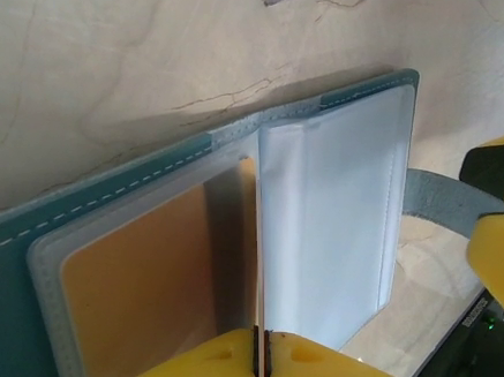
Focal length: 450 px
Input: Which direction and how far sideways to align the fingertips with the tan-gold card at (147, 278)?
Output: left: 2.4 cm
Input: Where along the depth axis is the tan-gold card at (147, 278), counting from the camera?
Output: around 9.2 cm
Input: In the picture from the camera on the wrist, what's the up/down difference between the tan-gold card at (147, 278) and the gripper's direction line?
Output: up: 1.5 cm
